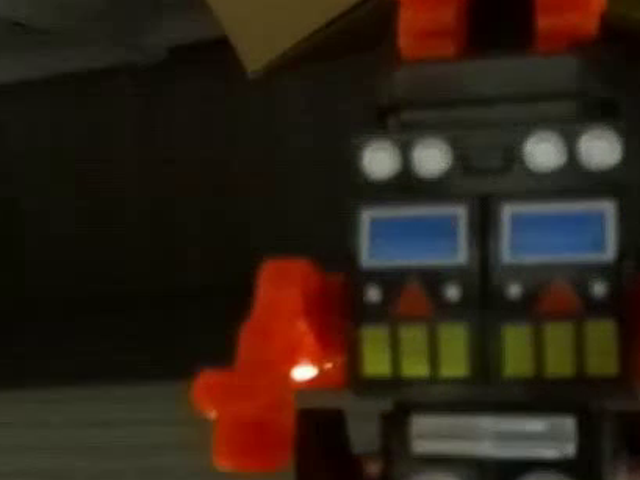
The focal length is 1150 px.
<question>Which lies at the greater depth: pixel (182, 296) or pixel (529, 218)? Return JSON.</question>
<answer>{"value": "pixel (182, 296)"}</answer>
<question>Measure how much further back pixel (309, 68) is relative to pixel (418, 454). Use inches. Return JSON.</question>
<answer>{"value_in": 16.6}</answer>
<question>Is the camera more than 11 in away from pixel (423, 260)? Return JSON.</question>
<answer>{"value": false}</answer>
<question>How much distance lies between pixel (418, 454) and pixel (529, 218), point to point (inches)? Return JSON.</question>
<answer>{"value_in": 1.2}</answer>
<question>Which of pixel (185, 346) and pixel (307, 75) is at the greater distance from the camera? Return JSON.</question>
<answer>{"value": "pixel (307, 75)"}</answer>
